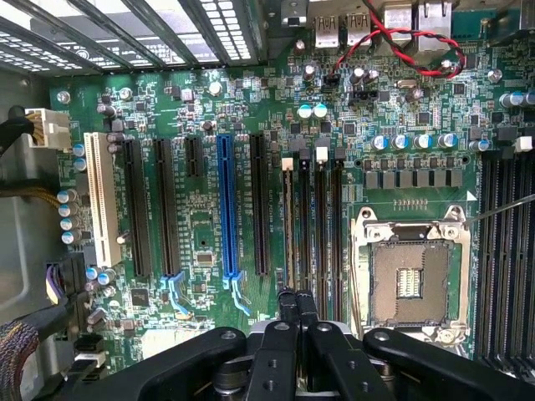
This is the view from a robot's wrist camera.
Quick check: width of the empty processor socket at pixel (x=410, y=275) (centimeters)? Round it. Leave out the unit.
5
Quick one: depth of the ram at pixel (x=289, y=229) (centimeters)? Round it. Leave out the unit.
21
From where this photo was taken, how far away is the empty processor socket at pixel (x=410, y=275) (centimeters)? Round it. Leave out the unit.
21
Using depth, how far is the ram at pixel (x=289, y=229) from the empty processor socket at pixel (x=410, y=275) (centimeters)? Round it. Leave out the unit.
8
